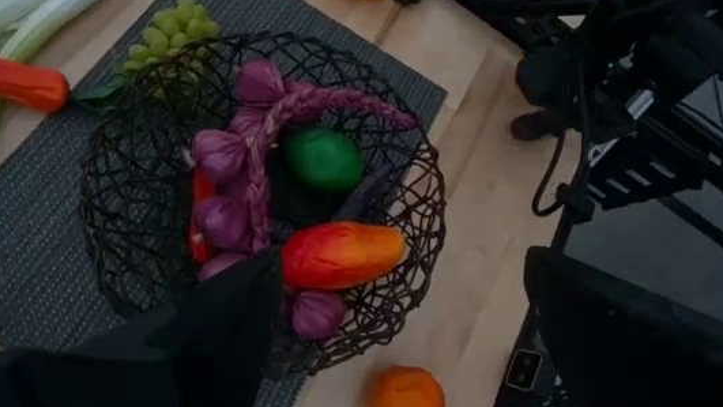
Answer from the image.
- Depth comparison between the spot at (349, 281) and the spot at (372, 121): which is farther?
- My answer is the spot at (372, 121).
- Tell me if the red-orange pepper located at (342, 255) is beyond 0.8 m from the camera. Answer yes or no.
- no
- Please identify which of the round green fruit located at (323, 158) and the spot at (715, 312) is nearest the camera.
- I'd say the round green fruit located at (323, 158).
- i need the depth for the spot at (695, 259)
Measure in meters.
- I'd estimate 1.801 m.
